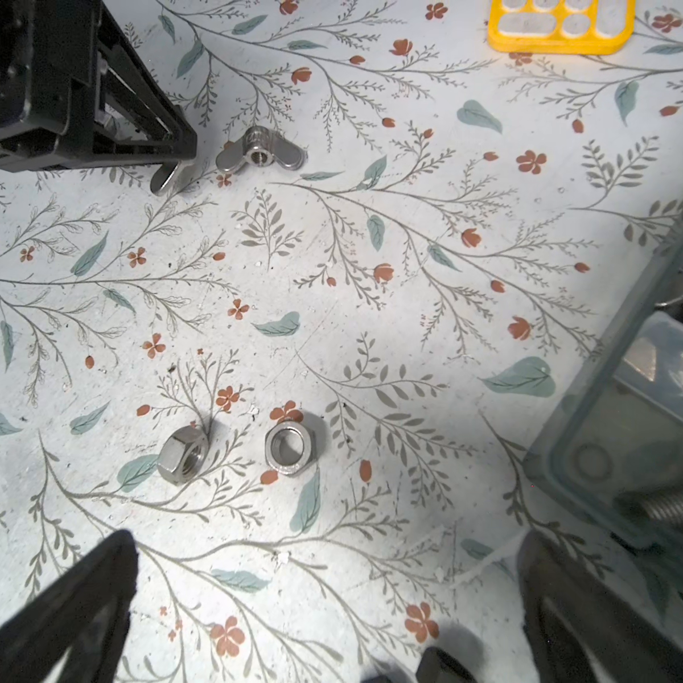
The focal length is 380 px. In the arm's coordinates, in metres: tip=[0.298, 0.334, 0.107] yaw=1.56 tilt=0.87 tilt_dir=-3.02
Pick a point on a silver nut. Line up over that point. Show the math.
Silver nut: at (182, 453)
Going straight down, the gripper lands at: (356, 527)
Offset right in the image ≈ -0.080 m
Offset up in the image ≈ 0.030 m
Image right, in the arm's axes = (cos(yaw), sin(yaw)) = (cos(1.56), sin(1.56)) = (0.011, 1.000)
Image up, in the arm's axes = (-sin(yaw), cos(yaw)) = (-1.000, 0.011)
Move = offset right × image right + offset up × image up = -0.080 × (0.011, 1.000) + 0.030 × (-1.000, 0.011) = (-0.031, -0.080) m
Goal = tip + move = (0.298, 0.334) + (-0.031, -0.080) = (0.267, 0.254) m
Distance to move = √((-0.031)² + (-0.080)²) = 0.086 m
Lined up before moving (within 0.02 m)? 0.086 ≥ 0.02, so no
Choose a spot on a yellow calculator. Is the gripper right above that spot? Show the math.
Yellow calculator: at (570, 27)
Going straight down, the gripper lands at: (356, 527)
Offset right in the image ≈ 0.147 m
Offset up in the image ≈ 0.272 m
Image right, in the arm's axes = (cos(yaw), sin(yaw)) = (cos(1.56), sin(1.56)) = (0.011, 1.000)
Image up, in the arm's axes = (-sin(yaw), cos(yaw)) = (-1.000, 0.011)
Move = offset right × image right + offset up × image up = 0.147 × (0.011, 1.000) + 0.272 × (-1.000, 0.011) = (-0.270, 0.150) m
Goal = tip + move = (0.298, 0.334) + (-0.270, 0.150) = (0.028, 0.484) m
Distance to move = √((-0.270)² + 0.150²) = 0.309 m
Lined up (within 0.02 m)? 0.309 ≥ 0.02, so no
